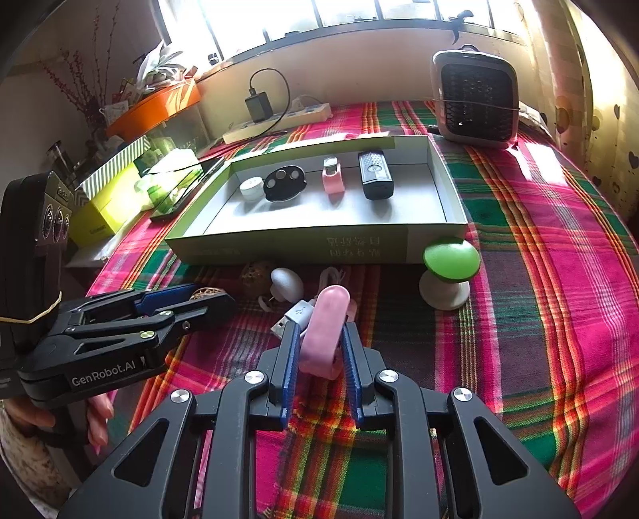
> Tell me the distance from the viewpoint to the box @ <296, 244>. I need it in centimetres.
About 16.4 centimetres from the camera.
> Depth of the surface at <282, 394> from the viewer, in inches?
The depth is 2.9 inches.
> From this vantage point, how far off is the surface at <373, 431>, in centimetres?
Somewhere near 9.8 centimetres.
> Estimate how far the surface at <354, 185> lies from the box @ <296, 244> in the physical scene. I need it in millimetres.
Around 110 millimetres.
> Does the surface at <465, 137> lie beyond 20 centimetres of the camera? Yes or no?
Yes
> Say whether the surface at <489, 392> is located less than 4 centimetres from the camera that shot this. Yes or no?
No
